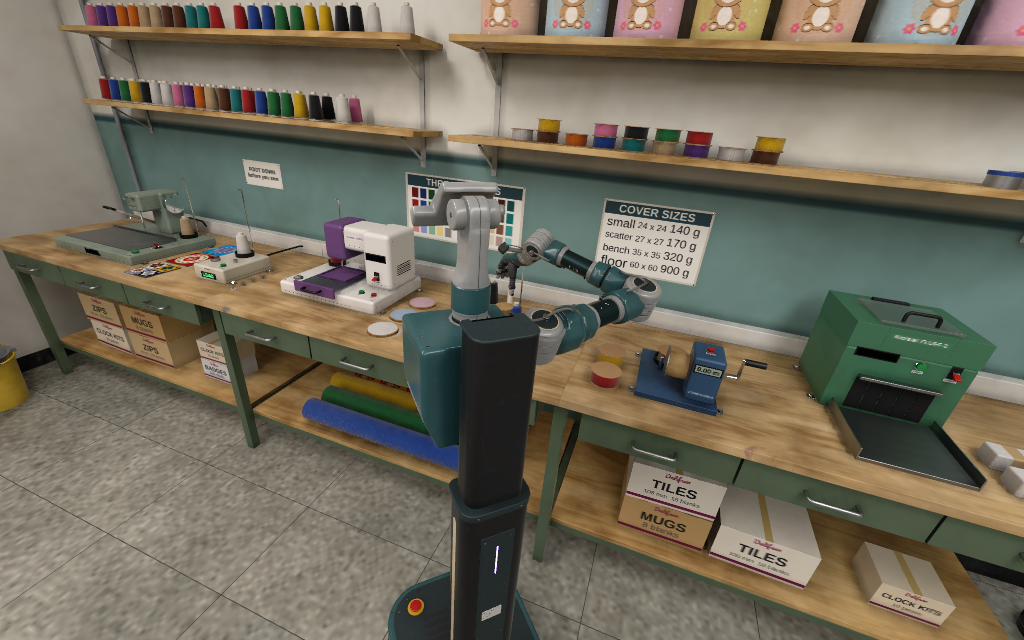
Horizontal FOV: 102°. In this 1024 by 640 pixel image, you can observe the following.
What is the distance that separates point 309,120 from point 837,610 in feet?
8.803

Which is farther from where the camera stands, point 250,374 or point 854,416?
point 250,374

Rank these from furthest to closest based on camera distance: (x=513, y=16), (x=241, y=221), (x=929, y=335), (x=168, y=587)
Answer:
(x=241, y=221)
(x=168, y=587)
(x=513, y=16)
(x=929, y=335)

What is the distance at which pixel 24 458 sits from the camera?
6.327 feet

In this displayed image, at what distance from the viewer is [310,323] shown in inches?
62.36

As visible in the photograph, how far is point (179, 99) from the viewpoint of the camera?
2.042m

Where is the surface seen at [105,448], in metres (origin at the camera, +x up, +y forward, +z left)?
(-0.620, 2.016, 1.961)

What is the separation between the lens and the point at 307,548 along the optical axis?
1641mm

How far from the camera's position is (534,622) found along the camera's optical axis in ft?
4.789

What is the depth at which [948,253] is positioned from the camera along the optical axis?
138.9 centimetres

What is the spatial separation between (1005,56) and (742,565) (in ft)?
5.293

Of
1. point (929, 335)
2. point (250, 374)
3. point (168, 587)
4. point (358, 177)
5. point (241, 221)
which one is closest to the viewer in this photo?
point (929, 335)

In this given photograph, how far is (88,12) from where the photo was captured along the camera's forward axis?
6.801ft

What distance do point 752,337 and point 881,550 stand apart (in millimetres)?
822

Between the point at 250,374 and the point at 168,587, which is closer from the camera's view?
the point at 168,587

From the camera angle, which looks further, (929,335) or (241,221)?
(241,221)

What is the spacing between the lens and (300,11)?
172.1cm

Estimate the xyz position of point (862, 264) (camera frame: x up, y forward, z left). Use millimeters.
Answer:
(197, 1484, -1244)

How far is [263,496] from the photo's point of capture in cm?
183.9

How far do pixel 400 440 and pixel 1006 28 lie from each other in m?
2.233

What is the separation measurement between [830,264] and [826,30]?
0.765 metres

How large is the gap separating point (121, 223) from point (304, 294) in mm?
1770

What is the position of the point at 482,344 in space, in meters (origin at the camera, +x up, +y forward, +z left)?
(-0.037, 0.624, 0.044)
